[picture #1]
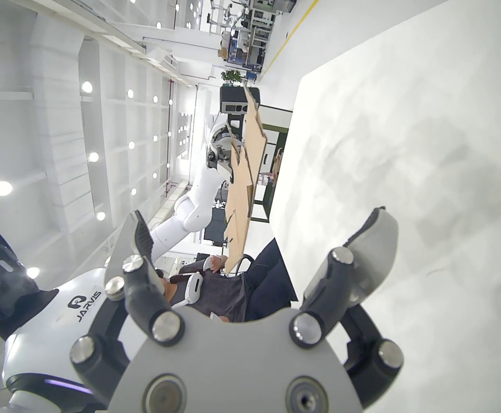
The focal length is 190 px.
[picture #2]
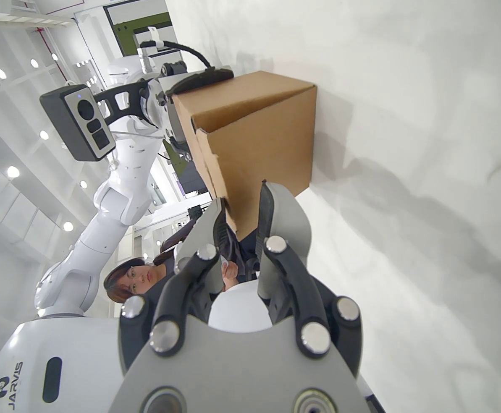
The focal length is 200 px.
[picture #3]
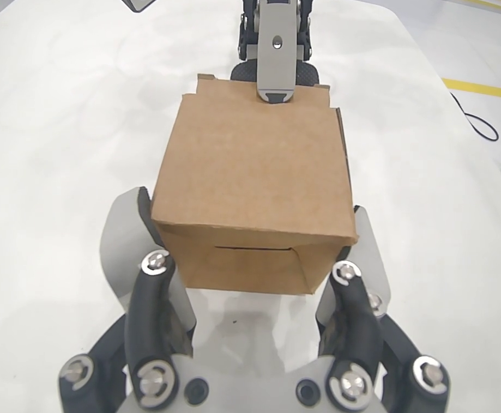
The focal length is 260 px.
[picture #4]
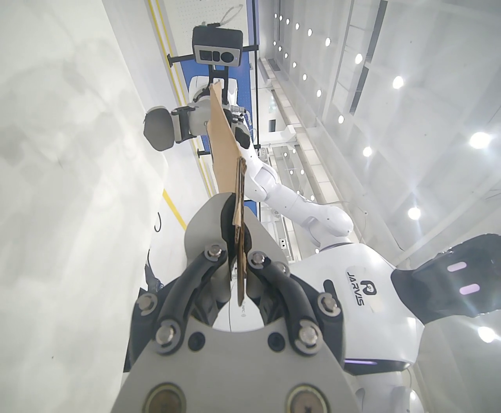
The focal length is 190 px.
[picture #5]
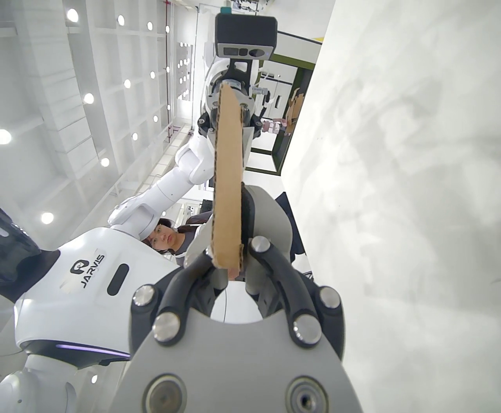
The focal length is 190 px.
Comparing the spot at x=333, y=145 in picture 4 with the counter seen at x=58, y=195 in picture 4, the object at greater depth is the spot at x=333, y=145 in picture 4.
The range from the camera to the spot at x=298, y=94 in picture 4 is 643 cm.
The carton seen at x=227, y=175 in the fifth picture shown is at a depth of 9 cm.
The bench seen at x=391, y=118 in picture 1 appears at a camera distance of 26 cm.
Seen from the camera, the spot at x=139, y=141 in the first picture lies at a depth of 611 cm.
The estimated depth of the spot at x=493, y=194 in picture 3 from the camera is 23 cm.
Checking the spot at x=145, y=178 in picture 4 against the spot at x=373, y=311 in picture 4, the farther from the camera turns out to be the spot at x=145, y=178 in picture 4.
